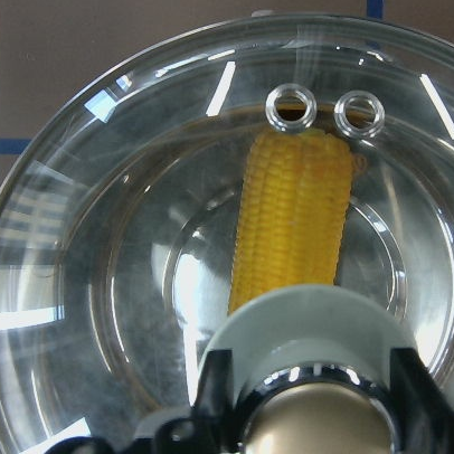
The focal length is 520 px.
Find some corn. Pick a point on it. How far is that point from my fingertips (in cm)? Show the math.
Where the fingertips would meet: pixel (311, 376), depth ≈ 16.0 cm
Corn: pixel (287, 220), depth ≈ 23.3 cm
Forward = object depth - fingertip depth = 23.3 - 16.0 = 7.3 cm
Right of the fingertips ≈ -0.6 cm
Down from the fingertips ≈ -4.3 cm
Straight-line distance = √(forward² + right² + down²) = √(7.3² + (-0.6)² + (-4.3)²) = 8.5 cm
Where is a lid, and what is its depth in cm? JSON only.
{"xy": [113, 252], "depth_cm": 23.4}
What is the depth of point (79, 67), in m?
0.315
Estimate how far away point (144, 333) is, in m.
0.255
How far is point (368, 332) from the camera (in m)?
0.152
